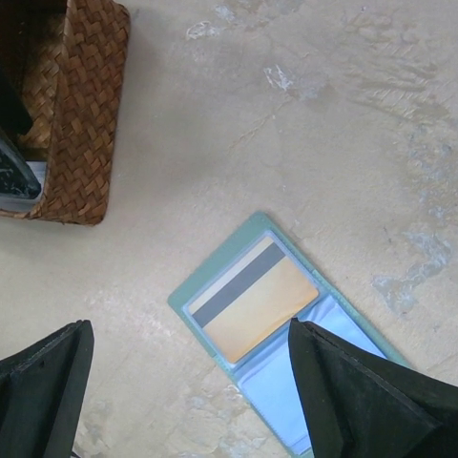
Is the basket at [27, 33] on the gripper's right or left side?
left
